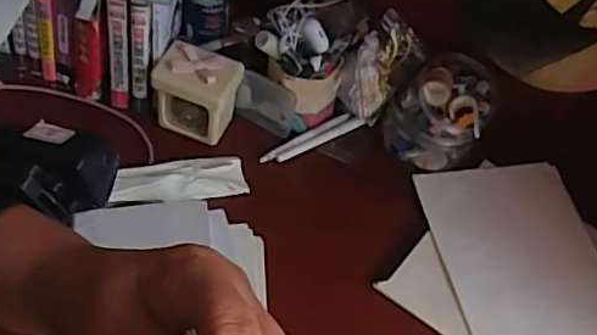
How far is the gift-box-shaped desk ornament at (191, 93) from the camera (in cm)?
81.8
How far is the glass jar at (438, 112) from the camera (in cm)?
82.3
